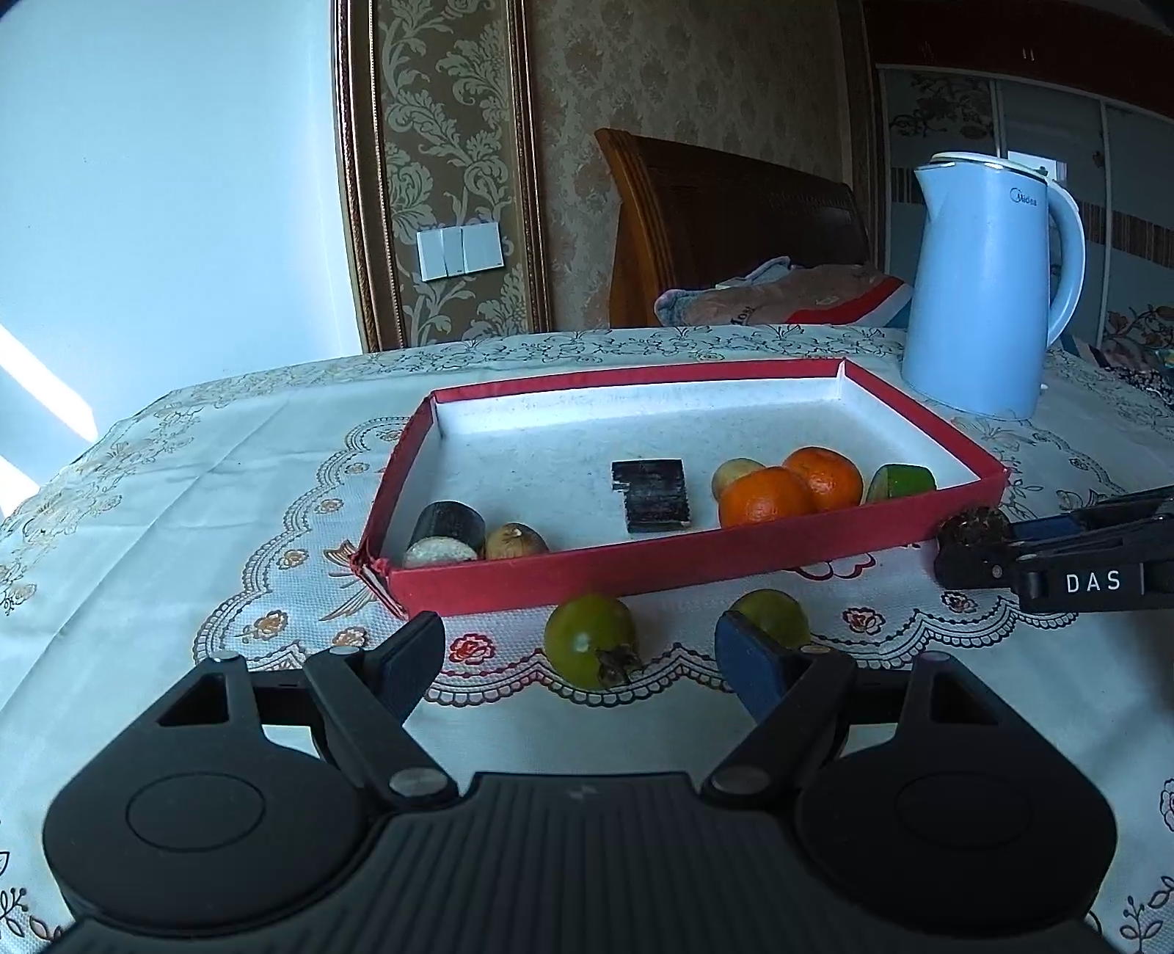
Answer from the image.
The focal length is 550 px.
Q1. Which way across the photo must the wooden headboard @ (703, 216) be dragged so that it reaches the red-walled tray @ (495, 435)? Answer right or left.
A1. left

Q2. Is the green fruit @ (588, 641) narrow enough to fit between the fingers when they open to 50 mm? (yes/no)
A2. yes

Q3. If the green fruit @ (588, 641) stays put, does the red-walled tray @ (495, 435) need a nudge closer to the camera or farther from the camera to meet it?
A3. closer

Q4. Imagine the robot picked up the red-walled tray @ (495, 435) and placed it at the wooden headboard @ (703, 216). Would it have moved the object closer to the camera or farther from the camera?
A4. farther

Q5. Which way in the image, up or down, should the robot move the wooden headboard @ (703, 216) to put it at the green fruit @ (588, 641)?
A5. down

